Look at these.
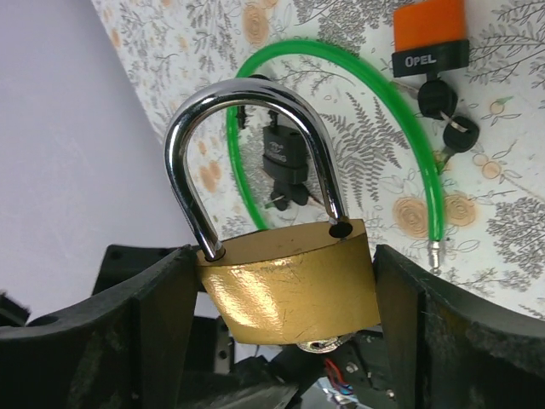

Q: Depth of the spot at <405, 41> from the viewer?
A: 23.0 cm
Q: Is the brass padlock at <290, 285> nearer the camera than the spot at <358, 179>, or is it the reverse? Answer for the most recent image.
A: the brass padlock at <290, 285>
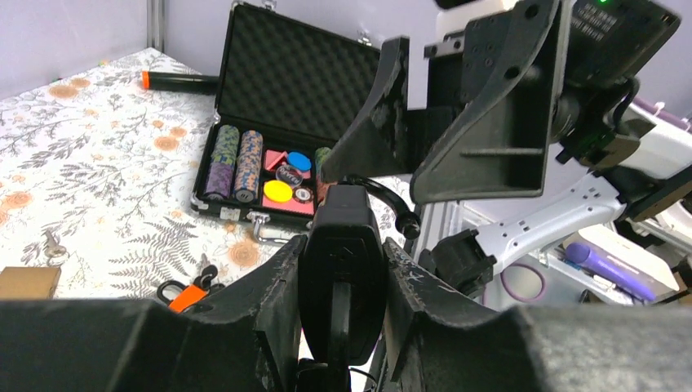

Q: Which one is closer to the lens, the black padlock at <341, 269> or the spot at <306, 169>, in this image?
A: the black padlock at <341, 269>
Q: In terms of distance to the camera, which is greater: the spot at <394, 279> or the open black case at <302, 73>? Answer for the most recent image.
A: the open black case at <302, 73>
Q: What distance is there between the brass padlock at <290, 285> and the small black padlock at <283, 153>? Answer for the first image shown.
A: 25.1 cm
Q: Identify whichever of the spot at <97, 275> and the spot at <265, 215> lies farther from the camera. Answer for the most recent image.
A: the spot at <265, 215>
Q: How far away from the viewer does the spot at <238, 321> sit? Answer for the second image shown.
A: 5.7 cm
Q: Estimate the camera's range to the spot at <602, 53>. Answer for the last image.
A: 22.6 cm
